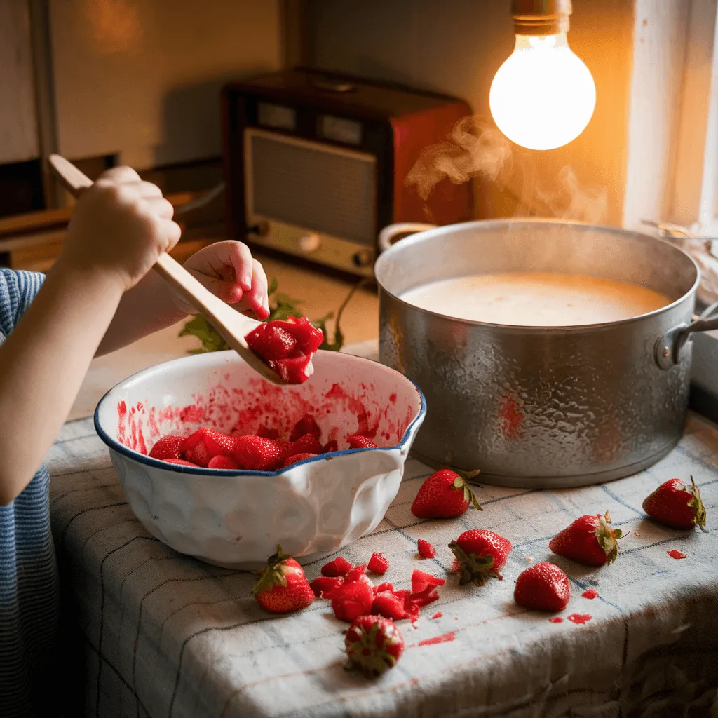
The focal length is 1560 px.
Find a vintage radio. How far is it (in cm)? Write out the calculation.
Pixel: (332, 163)
Edges: (224, 161), (470, 185)
Span in pixels = √((470 - 224)² + (185 - 161)²) = 247 px
Physical span ≈ 29.1 cm
Distance from the camera = focal length × physical span / span in pixels = 1560 × 29.1 / 247 = 183.8 cm
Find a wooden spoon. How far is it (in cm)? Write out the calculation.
Pixel: (184, 283)
Edges: (51, 154), (283, 383)
Span in pixels = √((283 - 51)² + (383 - 154)²) = 326 px
Physical span ≈ 23.4 cm
Distance from the camera = focal length × physical span / span in pixels = 1560 × 23.4 / 326 = 112.0 cm
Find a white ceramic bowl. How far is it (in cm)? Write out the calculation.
Pixel: (261, 498)
Edges: (112, 460), (408, 451)
Span in pixels = √((408 - 112)² + (460 - 451)²) = 296 px
Physical span ≈ 21.9 cm
Distance from the camera = focal length × physical span / span in pixels = 1560 × 21.9 / 296 = 115.4 cm
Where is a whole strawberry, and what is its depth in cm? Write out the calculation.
Pixel: (443, 496)
Edges: (411, 504), (471, 490)
Span in pixels = √((471 - 411)² + (504 - 490)²) = 62 px
Physical span ≈ 4.9 cm
Distance from the camera = focal length × physical span / span in pixels = 1560 × 4.9 / 62 = 123.3 cm
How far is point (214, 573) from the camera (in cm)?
117.5
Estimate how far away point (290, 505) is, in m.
1.113
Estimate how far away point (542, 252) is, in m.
1.503
